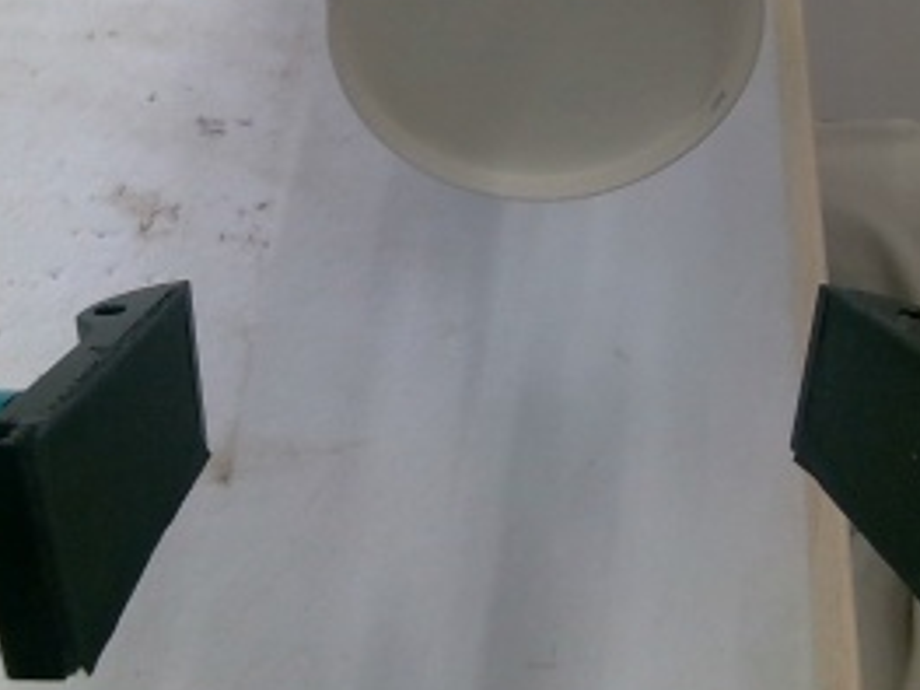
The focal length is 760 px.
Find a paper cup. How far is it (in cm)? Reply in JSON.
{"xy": [547, 19], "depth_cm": 9.8}
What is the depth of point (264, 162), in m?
0.21
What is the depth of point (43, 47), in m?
0.23
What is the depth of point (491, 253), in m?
0.20
